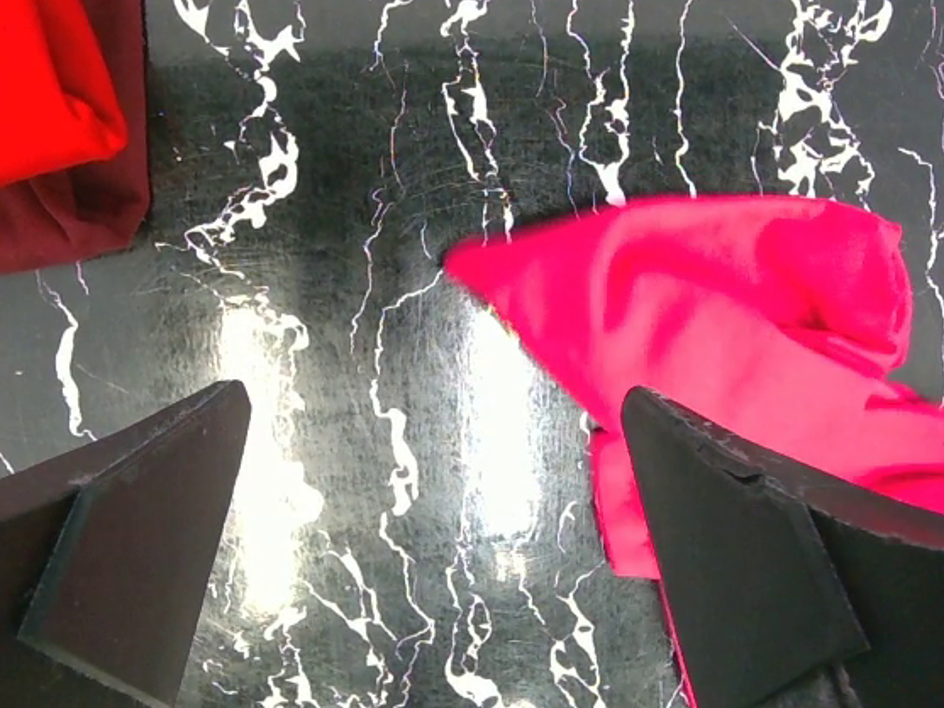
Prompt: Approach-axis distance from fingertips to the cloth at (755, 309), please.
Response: around 12.0 centimetres

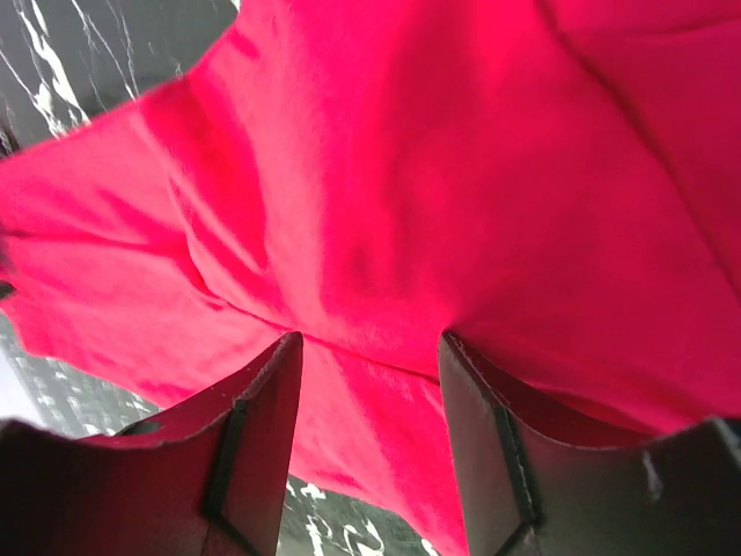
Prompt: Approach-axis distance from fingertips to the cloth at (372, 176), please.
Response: around 2.9 centimetres

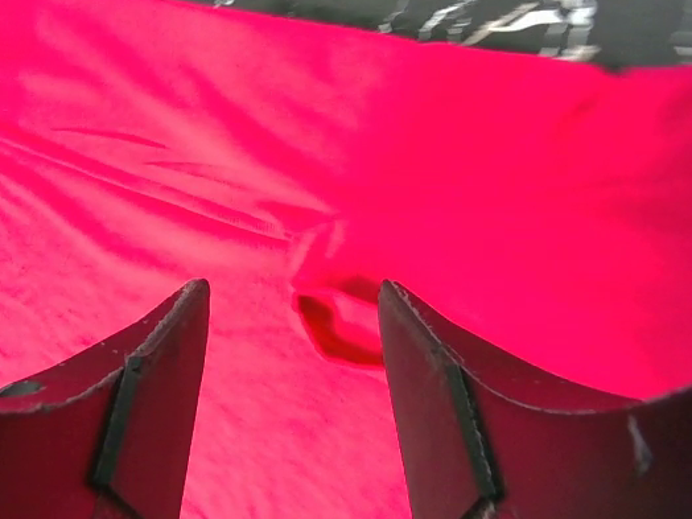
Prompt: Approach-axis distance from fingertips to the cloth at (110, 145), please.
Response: around 15.0 centimetres

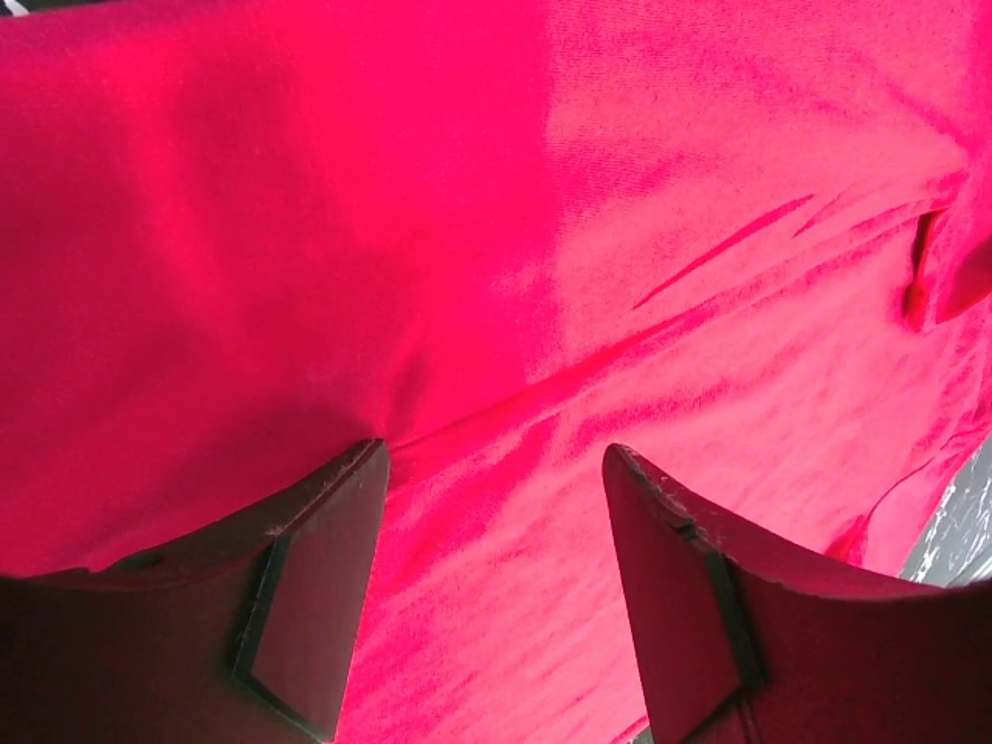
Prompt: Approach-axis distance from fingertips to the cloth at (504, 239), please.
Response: around 4.0 centimetres

